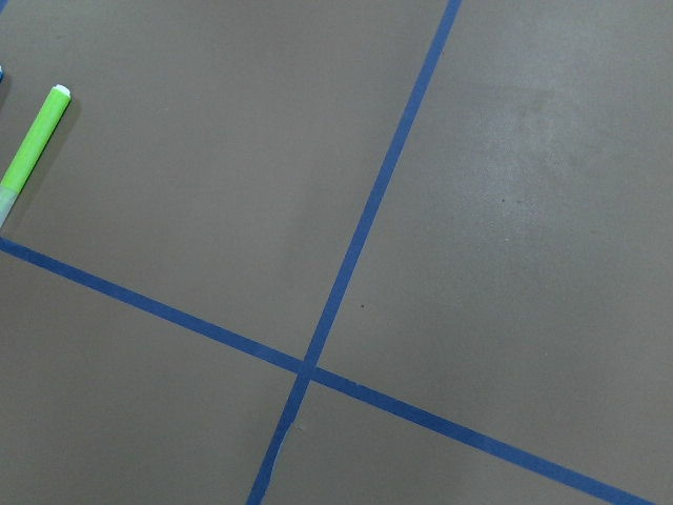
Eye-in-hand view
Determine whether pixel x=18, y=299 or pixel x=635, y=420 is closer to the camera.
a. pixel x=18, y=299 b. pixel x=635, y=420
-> b
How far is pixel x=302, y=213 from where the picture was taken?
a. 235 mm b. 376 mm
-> b
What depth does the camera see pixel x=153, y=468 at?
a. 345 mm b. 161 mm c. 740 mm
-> a
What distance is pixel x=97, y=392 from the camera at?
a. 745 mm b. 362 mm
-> b
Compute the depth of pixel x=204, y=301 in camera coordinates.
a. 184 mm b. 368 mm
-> b
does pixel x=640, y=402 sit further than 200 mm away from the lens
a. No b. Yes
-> b
